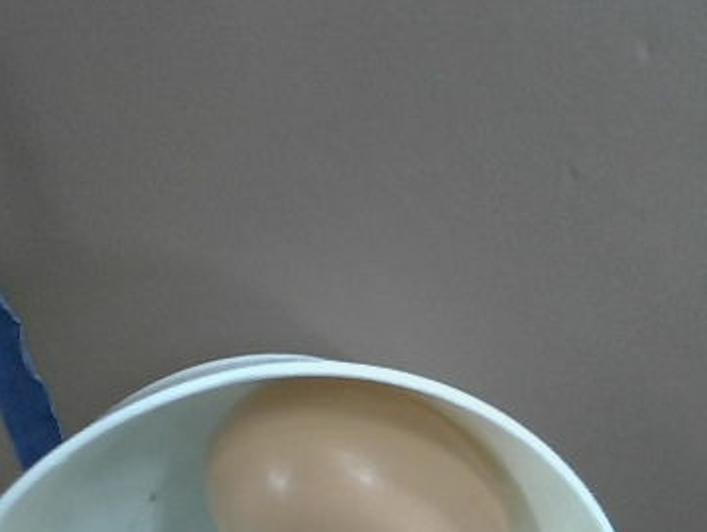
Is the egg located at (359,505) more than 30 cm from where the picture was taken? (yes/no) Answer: no
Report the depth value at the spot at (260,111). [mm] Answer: 177 mm
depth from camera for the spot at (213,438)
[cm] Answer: 17.1 cm
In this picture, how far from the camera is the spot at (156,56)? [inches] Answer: 6.8 in
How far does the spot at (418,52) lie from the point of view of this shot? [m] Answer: 0.182 m
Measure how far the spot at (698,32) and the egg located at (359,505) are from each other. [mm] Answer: 118 mm
